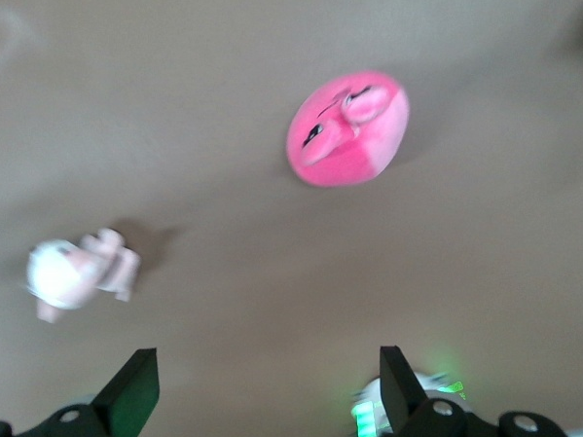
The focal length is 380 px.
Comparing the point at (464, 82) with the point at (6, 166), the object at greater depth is the point at (6, 166).
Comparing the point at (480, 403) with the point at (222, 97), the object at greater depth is the point at (480, 403).
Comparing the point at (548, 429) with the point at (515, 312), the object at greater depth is the point at (515, 312).
